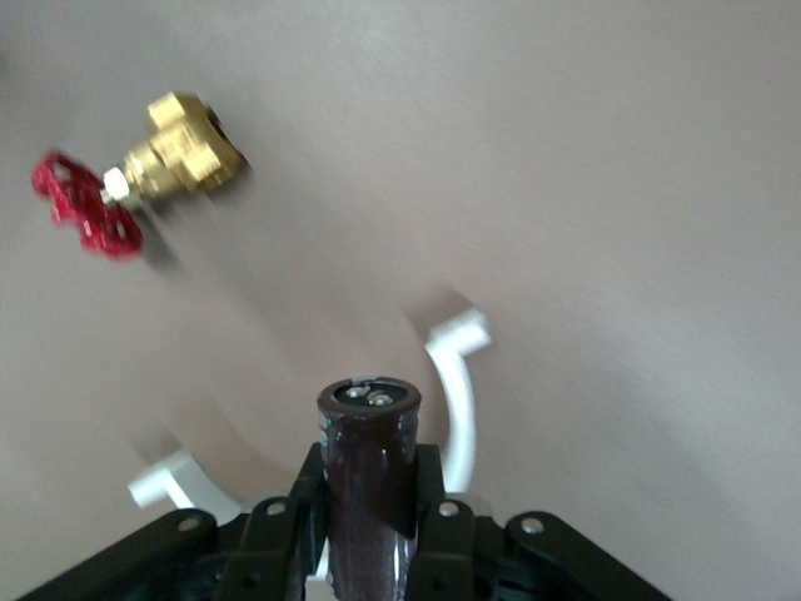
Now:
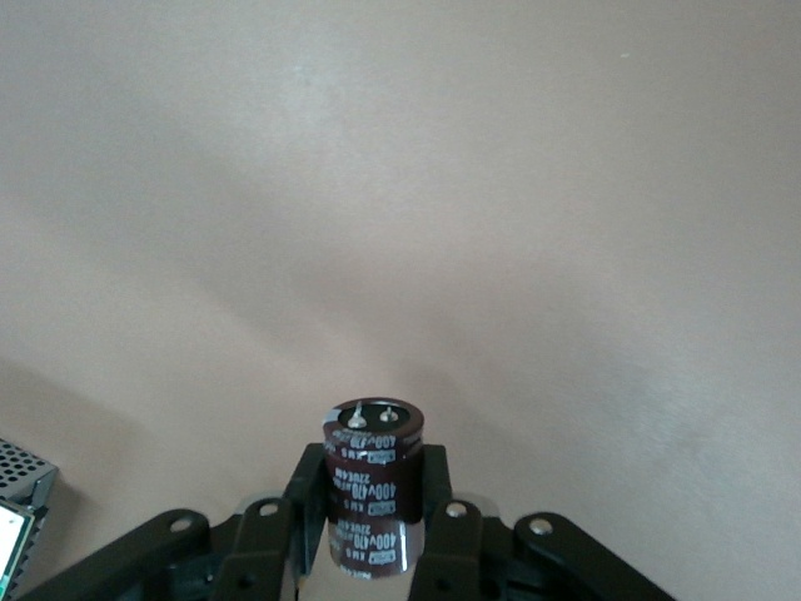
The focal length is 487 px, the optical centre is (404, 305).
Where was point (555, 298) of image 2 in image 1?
out of view
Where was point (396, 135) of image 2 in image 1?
out of view
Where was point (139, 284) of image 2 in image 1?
out of view
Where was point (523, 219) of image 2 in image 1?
out of view
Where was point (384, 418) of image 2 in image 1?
moved
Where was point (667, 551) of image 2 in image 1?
[687, 175]
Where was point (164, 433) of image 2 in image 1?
out of view
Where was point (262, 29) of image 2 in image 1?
out of view
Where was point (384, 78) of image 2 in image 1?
out of view
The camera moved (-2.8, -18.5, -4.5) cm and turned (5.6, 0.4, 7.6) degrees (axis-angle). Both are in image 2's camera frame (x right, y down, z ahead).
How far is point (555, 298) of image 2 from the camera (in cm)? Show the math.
Match in image 1: out of view, so can't triangulate
Depth ≈ 24.4 cm
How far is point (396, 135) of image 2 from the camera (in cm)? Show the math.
Match in image 1: out of view, so can't triangulate
Depth ≈ 23.6 cm
